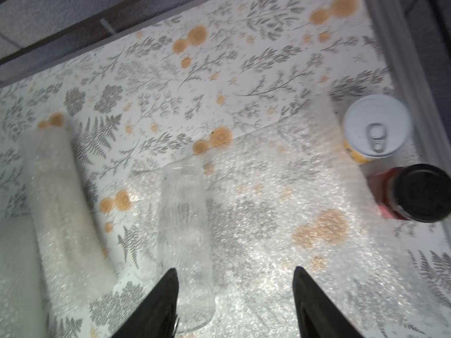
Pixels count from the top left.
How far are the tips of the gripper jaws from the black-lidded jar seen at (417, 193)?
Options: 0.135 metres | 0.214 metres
0.214 metres

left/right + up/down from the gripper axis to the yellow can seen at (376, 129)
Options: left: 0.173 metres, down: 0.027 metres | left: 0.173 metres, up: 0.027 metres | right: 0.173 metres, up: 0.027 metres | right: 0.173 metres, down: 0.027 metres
right: 0.173 metres, up: 0.027 metres

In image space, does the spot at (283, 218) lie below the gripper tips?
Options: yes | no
no

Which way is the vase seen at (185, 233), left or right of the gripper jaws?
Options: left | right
left

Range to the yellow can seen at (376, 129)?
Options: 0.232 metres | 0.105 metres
0.232 metres

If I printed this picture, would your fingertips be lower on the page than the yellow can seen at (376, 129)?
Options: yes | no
yes

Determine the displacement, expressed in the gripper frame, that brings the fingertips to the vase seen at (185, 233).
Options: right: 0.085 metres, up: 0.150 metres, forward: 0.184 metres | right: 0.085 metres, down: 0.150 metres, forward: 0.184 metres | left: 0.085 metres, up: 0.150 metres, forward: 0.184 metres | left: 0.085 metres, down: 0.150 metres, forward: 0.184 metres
left: 0.085 metres, down: 0.150 metres, forward: 0.184 metres

